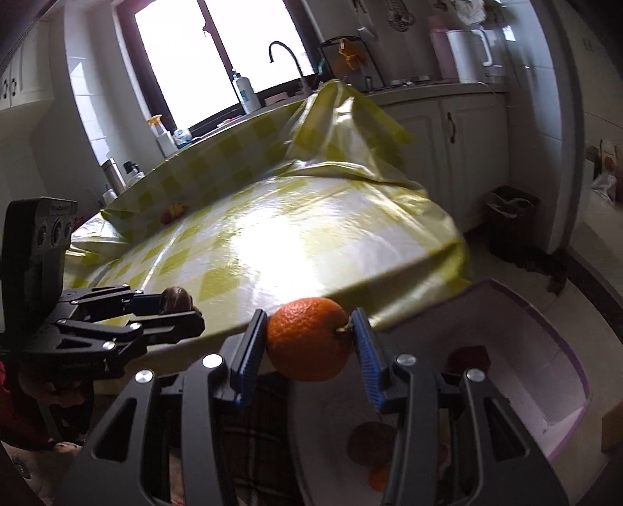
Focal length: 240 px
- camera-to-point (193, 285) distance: 271 mm
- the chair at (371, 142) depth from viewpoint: not in this picture
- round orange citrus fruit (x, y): (310, 339)
